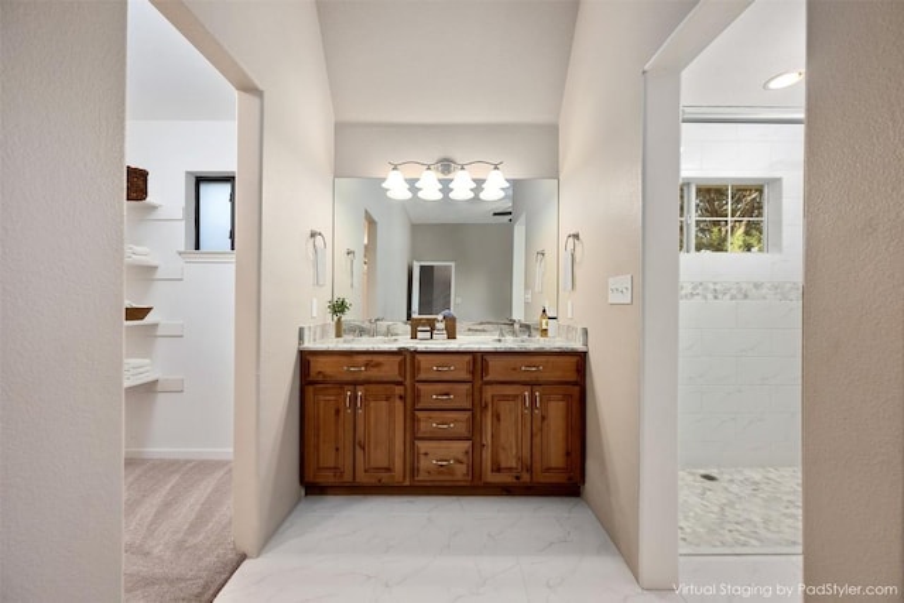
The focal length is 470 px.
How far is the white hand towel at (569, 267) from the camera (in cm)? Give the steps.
Endpoints: (568, 249), (568, 291)
Physical span ≈ 25.9 cm
Span in the image = 291 − 249 = 42 px
Distance from the camera = focal length × physical span / span in the image = 470 × 25.9 / 42 = 289.8 cm
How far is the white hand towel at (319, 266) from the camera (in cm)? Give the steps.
Endpoints: (320, 247), (320, 286)
Physical span ≈ 24.3 cm
Span in the image = 286 − 247 = 39 px
Distance from the camera = focal length × physical span / span in the image = 470 × 24.3 / 39 = 292.8 cm
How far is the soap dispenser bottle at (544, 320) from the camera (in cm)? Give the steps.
Endpoints: (544, 306), (544, 337)
Physical span ≈ 21.0 cm
Span in the image = 337 − 306 = 31 px
Distance from the camera = focal length × physical span / span in the image = 470 × 21.0 / 31 = 318.4 cm
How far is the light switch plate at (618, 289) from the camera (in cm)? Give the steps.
Endpoints: (620, 275), (620, 305)
Physical span ≈ 13.0 cm
Span in the image = 305 − 275 = 30 px
Distance from the camera = focal length × physical span / span in the image = 470 × 13.0 / 30 = 203.7 cm
